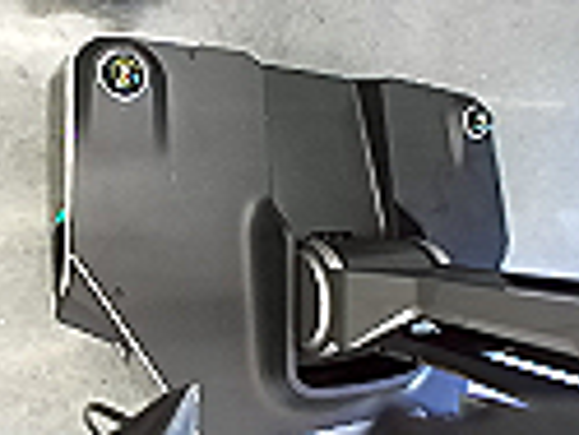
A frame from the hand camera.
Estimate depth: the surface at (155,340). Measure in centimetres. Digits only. 43.1
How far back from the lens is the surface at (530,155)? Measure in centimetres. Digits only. 129.4
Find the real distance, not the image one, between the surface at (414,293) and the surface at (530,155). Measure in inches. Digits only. 43.5
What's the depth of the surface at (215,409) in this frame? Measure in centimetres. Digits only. 44.4
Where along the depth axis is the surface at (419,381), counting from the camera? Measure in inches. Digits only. 22.4
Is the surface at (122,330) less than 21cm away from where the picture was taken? no
